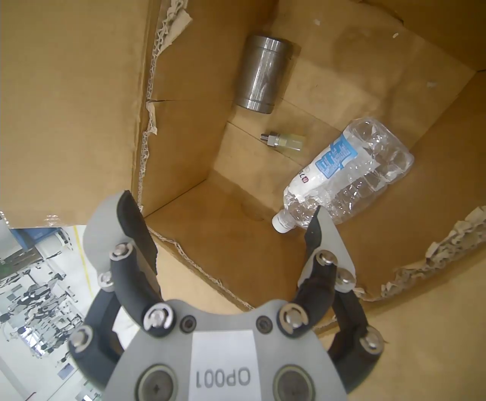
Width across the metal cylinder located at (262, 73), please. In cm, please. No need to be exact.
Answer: 5 cm
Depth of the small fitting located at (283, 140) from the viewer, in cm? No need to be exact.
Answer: 24 cm
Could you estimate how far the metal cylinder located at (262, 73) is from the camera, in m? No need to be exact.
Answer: 0.19 m
